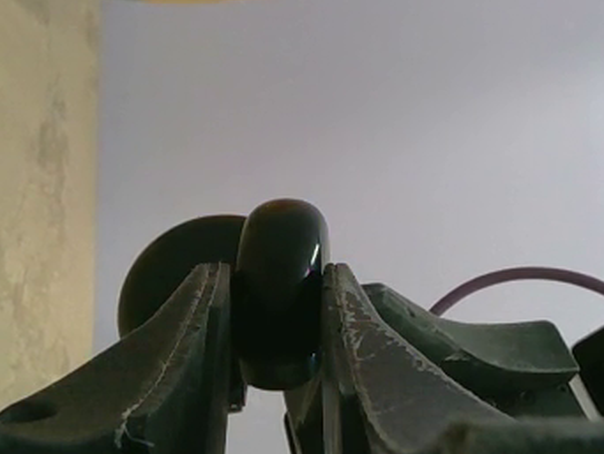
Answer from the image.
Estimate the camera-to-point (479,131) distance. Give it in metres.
0.798 m
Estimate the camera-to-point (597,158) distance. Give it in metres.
0.809 m
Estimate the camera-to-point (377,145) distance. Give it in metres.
0.785 m
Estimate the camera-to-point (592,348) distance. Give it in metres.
0.276 m
